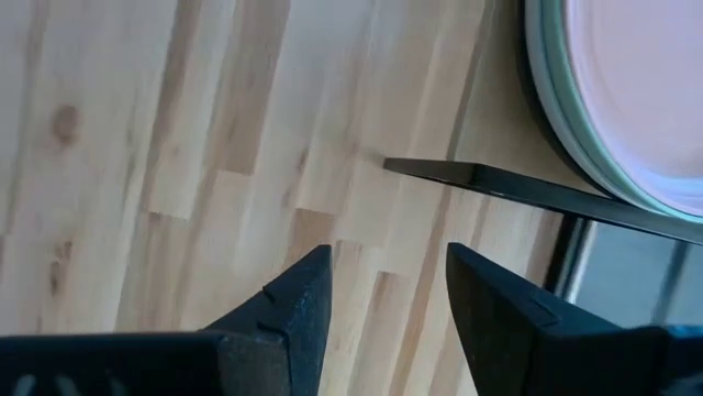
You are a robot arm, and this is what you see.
* **fingertips to the pink plate @ <648, 76>:** 0.124 metres to the right, 0.051 metres up, 0.079 metres forward
